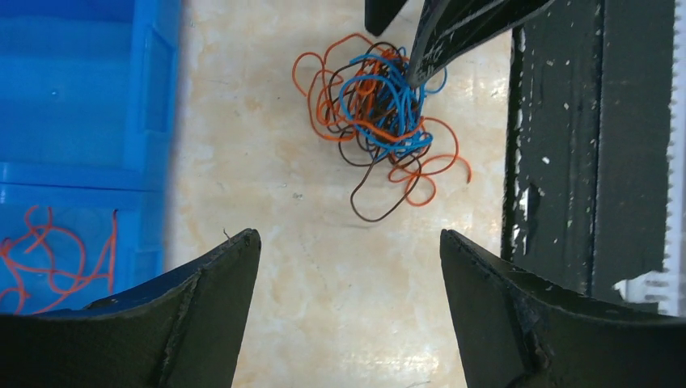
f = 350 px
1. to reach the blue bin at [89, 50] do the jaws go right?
no
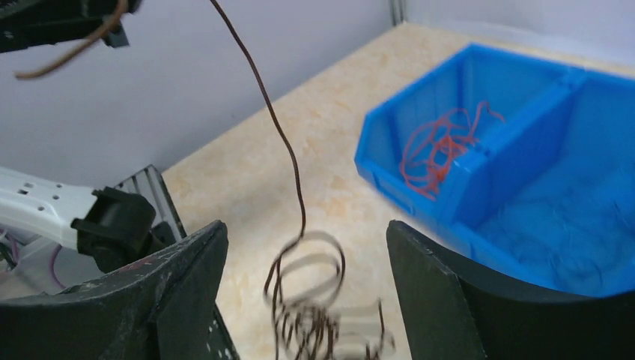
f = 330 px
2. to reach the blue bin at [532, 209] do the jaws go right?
yes
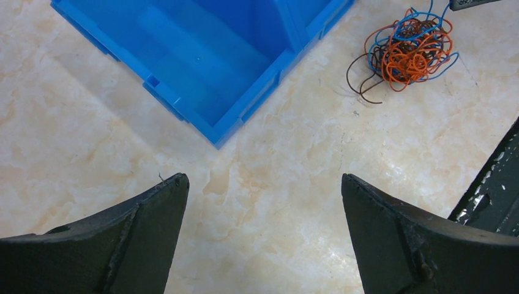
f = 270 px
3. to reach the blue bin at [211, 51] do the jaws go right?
no
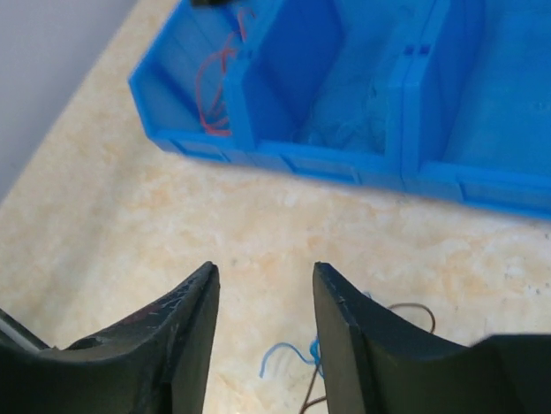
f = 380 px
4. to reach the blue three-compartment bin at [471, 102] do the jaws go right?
yes
